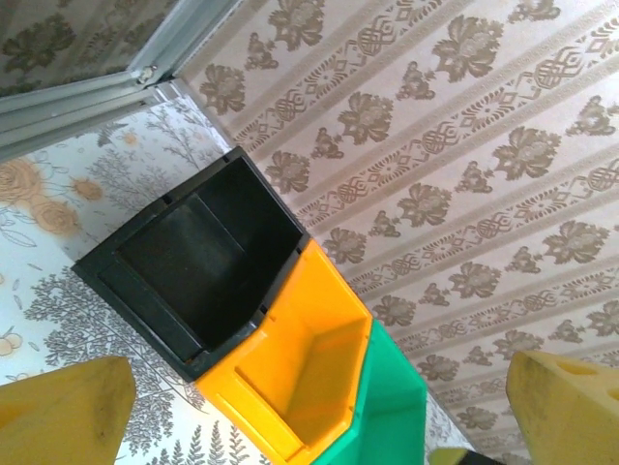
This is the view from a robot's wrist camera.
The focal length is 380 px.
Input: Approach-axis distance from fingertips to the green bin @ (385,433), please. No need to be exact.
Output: About 22 cm along the axis.
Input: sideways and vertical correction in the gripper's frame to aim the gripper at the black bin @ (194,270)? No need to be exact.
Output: The gripper should go 12 cm left and 12 cm down.
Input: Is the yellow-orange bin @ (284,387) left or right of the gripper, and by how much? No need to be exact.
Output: 3 cm left, more or less.
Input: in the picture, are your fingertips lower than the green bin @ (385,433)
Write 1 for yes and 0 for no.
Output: 0.
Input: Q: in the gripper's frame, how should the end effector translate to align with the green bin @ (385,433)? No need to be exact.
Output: Slide 8 cm right and 33 cm down.
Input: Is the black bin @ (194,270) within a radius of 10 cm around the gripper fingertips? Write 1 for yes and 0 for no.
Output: 0
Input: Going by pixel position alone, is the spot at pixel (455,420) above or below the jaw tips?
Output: The spot at pixel (455,420) appears below the jaw tips in the photo.
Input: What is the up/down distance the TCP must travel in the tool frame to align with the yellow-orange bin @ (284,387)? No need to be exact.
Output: Around 24 cm down, I think.
